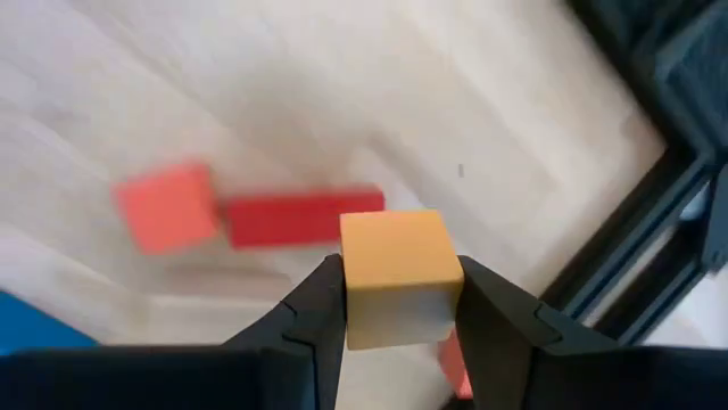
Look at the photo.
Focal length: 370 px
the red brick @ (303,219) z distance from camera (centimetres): 18
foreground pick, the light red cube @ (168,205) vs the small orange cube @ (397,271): small orange cube
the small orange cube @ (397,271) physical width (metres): 0.03
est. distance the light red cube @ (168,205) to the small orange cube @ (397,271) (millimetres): 106
